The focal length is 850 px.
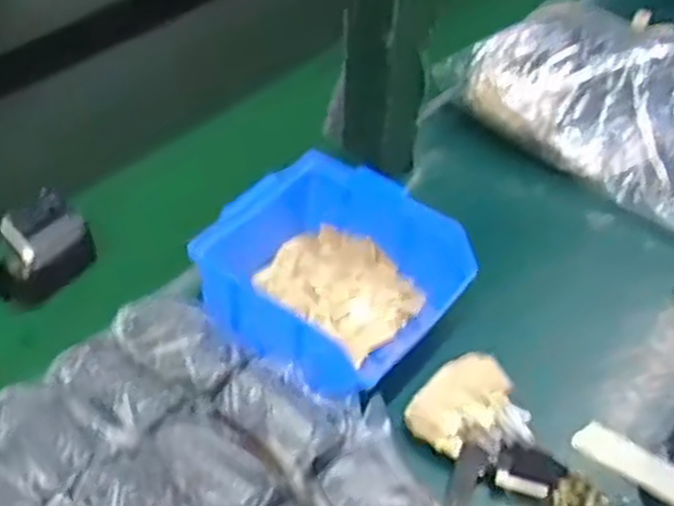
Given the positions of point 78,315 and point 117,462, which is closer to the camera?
point 117,462

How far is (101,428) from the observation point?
1.400 feet

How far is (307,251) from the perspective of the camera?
1.904 feet

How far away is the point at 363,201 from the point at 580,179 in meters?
0.198

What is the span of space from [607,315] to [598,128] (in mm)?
144

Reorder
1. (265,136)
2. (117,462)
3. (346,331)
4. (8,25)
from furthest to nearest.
(8,25)
(265,136)
(346,331)
(117,462)

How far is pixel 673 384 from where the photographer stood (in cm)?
53.2

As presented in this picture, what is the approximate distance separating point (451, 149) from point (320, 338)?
0.296 m

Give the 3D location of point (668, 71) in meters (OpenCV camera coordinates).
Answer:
(0.257, -0.139, 0.684)

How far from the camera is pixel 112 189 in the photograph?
661 mm

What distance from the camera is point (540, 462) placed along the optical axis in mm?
468

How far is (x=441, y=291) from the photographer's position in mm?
547

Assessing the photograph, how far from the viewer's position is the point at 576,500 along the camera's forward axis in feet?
1.506

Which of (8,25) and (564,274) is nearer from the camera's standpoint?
(564,274)

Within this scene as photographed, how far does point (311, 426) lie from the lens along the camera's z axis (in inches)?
17.20

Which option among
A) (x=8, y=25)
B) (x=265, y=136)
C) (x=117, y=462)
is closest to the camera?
(x=117, y=462)

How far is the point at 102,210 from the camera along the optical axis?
2.163 feet

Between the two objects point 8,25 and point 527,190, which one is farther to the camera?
point 8,25

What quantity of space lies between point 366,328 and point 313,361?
67 millimetres

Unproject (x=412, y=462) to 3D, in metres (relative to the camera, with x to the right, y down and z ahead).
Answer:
(0.043, 0.118, 0.471)

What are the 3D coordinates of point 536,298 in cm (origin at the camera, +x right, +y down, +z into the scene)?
(15.6, 3.7, 66.7)

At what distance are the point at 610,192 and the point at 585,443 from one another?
0.771ft

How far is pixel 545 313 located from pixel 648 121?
165 mm
